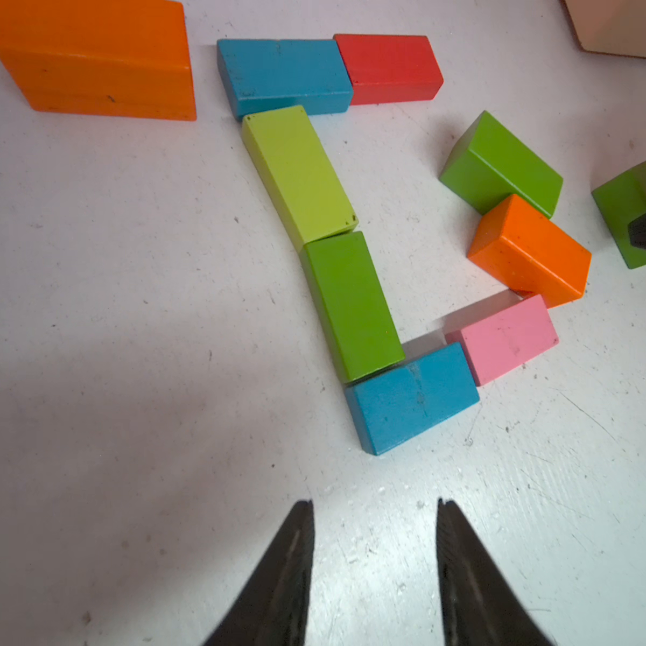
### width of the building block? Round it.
3 centimetres.

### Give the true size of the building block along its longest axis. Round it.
6 centimetres.

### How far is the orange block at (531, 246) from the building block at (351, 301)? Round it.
10 centimetres.

